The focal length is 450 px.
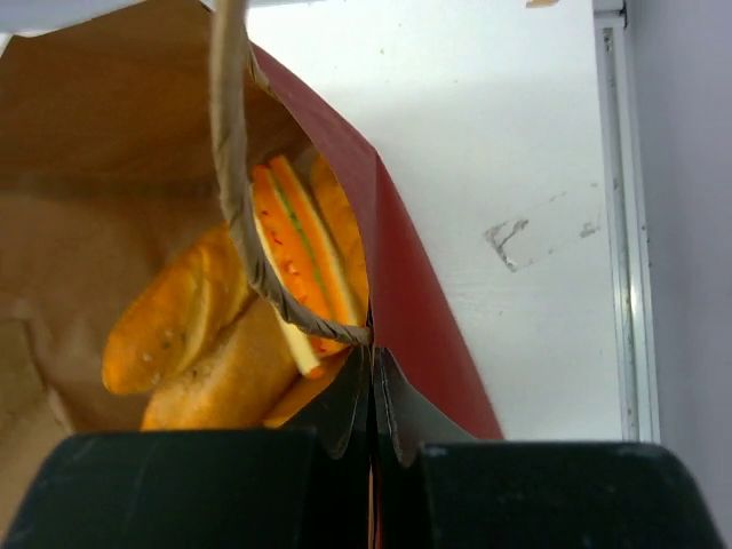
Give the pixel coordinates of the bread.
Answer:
(207, 332)

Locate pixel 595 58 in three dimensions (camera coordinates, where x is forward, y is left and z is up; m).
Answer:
(0.414, -0.205, 0.207)

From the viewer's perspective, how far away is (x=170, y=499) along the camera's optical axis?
3.0 cm

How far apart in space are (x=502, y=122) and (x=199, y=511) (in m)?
0.44

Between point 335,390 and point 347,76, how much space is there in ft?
1.35

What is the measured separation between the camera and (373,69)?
0.44m

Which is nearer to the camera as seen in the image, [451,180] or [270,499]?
[270,499]

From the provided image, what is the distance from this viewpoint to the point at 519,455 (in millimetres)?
33

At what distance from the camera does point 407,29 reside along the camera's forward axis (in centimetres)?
43.9

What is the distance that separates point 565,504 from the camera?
30mm

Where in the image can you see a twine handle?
(235, 206)

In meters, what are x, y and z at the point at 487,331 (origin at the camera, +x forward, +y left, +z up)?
(0.400, -0.100, -0.044)

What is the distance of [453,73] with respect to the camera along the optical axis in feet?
1.41

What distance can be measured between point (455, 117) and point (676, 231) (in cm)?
22.0

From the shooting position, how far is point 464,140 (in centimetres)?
42.0

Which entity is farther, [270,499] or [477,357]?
[477,357]

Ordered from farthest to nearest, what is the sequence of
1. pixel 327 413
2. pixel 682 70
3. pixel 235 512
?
1. pixel 682 70
2. pixel 327 413
3. pixel 235 512

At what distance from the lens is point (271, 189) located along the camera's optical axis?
288mm

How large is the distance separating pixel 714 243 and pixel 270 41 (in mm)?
441
